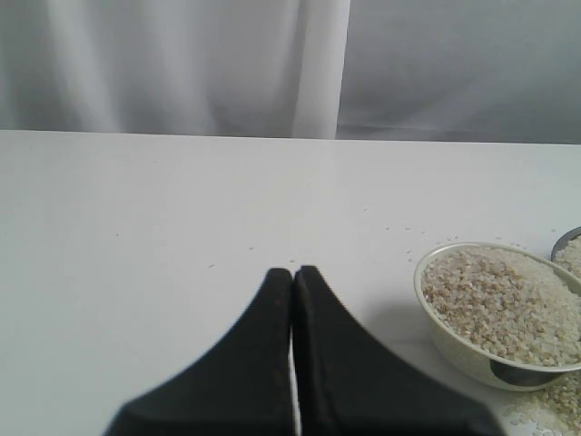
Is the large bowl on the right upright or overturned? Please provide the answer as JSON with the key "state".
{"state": "upright"}
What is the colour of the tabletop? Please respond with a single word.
White
For this image, determine the depth of the spot at (164, 104). Round it.
69cm
What's the z-distance of the spot at (490, 379) from the camera? Round it.
28cm
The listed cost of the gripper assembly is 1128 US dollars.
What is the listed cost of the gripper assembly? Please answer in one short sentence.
The listed cost of the gripper assembly is 1128 US dollars.
In this picture, how far from the camera is the bowl at (428, 304)? Round it.
31cm
What's the depth of the spot at (87, 331) in this frame? Round it.
35cm
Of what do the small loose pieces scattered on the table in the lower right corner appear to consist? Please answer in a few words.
Dry grains or seeds
